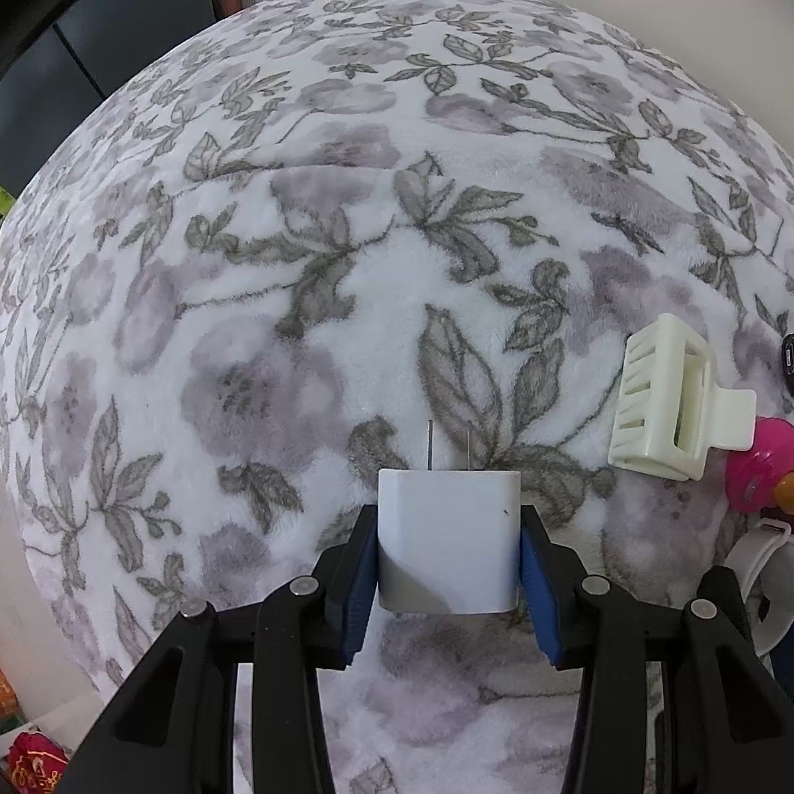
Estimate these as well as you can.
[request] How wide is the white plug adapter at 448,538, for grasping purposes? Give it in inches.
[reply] around 1.5 in
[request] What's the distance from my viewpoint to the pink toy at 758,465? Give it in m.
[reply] around 0.102 m
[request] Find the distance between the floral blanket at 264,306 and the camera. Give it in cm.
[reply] around 13.3 cm
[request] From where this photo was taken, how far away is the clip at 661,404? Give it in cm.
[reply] around 10.2 cm
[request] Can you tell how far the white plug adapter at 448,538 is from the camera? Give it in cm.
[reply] around 10.0 cm
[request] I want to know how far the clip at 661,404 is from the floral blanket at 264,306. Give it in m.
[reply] around 0.148 m
